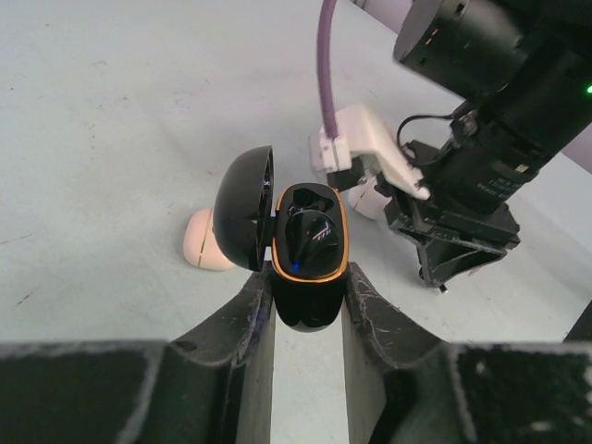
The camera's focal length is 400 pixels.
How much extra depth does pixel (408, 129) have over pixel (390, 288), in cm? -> 19.3 cm
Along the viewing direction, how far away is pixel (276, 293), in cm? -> 11.5 cm
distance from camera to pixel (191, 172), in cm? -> 38.0 cm
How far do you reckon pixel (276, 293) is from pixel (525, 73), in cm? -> 18.7 cm
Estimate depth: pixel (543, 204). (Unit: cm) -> 50.5 cm
